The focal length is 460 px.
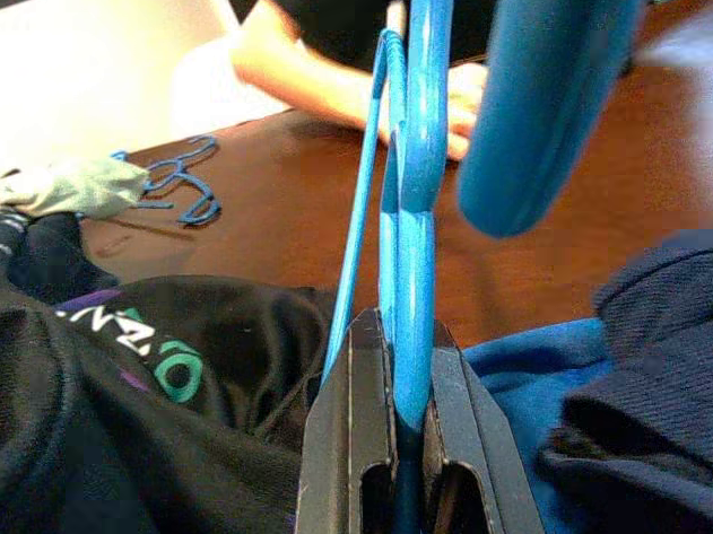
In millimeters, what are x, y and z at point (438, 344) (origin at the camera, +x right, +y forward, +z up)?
(15, 85, -14)

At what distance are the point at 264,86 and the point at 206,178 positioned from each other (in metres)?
0.129

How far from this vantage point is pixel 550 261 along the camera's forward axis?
0.245 meters

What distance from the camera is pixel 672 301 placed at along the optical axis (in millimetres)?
135

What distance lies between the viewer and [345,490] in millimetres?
62

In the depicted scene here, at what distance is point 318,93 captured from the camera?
48.6cm

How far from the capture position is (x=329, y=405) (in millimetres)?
75

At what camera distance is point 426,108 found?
7.4 centimetres

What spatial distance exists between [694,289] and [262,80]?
50.5cm

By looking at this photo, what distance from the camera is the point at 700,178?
249 mm

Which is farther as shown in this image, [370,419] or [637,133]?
[637,133]

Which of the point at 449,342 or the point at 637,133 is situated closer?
the point at 449,342

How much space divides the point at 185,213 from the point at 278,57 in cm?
20.8

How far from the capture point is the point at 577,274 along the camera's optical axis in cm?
23.2

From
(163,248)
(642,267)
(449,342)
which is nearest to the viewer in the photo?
(449,342)

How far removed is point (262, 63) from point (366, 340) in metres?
0.515

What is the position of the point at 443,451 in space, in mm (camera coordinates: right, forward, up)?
(12, 65, -26)

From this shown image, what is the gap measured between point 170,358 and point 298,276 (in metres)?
0.103

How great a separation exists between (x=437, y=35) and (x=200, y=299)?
0.716 ft

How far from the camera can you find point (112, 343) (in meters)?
0.218

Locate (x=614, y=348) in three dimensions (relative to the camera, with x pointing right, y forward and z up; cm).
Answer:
(8.2, 14.6, -2.6)

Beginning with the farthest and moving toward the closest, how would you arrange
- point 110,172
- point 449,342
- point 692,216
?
point 110,172 > point 692,216 > point 449,342
